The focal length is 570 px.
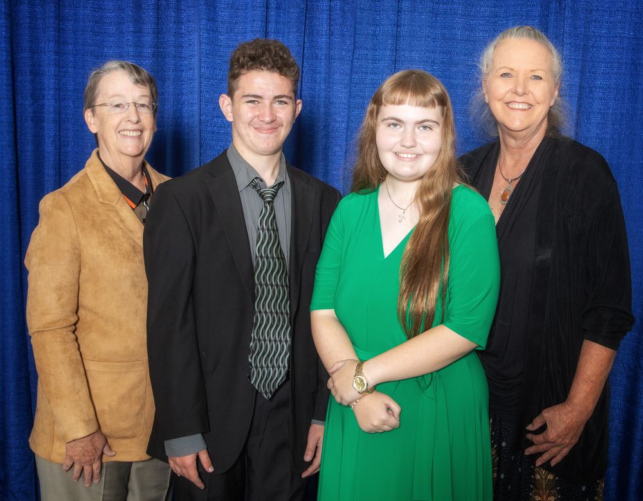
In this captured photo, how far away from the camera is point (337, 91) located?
99.7 inches

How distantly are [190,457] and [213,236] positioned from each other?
0.62m

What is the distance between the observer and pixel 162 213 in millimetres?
1586

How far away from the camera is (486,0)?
96.7 inches

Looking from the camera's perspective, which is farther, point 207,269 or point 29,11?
point 29,11

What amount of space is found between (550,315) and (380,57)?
1.40m

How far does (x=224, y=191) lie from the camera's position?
1.64 metres

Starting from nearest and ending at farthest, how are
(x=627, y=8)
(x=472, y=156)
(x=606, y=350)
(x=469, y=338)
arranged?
(x=469, y=338)
(x=606, y=350)
(x=472, y=156)
(x=627, y=8)

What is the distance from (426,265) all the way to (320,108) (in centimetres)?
133

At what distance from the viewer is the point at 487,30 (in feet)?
8.11

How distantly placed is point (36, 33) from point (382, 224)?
191 centimetres

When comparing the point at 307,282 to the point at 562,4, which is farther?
the point at 562,4

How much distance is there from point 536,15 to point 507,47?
33.4 inches

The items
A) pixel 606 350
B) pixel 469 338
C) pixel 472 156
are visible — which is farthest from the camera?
pixel 472 156

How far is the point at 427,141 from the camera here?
4.77 feet

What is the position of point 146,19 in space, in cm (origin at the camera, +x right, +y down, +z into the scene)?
(-77, -101, 249)

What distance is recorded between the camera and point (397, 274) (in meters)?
1.45

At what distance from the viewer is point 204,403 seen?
1.62 m

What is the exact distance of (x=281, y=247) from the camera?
1.71 metres

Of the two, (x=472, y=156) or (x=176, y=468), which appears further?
(x=472, y=156)

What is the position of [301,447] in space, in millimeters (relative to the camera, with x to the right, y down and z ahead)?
(-59, 595, 1718)

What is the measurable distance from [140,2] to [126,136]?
1.00 metres

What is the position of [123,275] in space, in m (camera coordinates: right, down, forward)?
(-0.60, 0.08, 1.73)
